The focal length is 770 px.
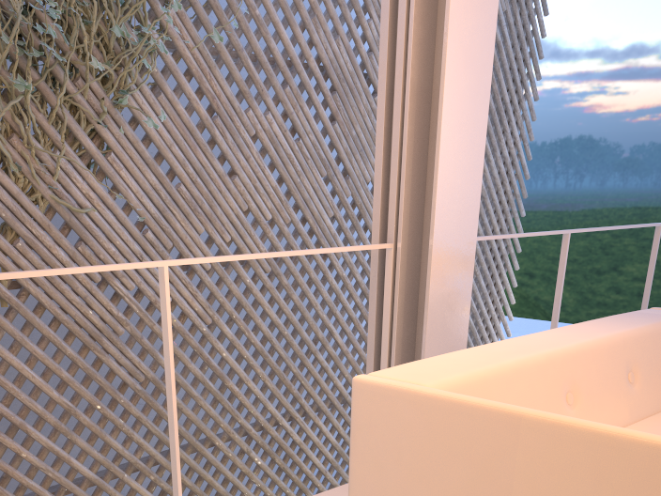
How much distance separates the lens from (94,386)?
4.41 meters

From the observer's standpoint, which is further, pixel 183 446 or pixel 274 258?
pixel 274 258

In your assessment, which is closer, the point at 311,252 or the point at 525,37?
the point at 311,252

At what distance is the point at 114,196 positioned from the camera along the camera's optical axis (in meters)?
3.01

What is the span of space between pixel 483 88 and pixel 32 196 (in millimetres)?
1623

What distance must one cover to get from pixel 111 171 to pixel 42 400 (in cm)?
181

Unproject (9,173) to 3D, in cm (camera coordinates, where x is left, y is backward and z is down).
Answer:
(102, -263, -23)

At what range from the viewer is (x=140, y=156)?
10.1 ft

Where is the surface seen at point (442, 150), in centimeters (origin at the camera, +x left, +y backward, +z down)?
(-21, -163, -17)

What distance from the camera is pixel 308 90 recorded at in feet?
12.5

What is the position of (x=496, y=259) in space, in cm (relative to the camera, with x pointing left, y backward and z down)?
(-108, -542, 9)

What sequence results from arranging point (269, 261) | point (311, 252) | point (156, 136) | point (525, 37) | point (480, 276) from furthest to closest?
1. point (525, 37)
2. point (480, 276)
3. point (269, 261)
4. point (156, 136)
5. point (311, 252)

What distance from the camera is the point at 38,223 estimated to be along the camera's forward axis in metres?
2.71

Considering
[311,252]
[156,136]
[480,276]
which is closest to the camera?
[311,252]

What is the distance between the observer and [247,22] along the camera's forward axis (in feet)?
11.4

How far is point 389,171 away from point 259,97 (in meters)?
1.99

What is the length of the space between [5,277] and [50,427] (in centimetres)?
342

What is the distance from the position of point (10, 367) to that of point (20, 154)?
178 cm

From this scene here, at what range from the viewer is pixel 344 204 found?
159 inches

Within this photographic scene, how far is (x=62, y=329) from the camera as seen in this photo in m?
4.27

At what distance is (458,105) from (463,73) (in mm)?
53

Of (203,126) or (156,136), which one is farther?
(203,126)

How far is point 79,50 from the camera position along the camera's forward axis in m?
2.88
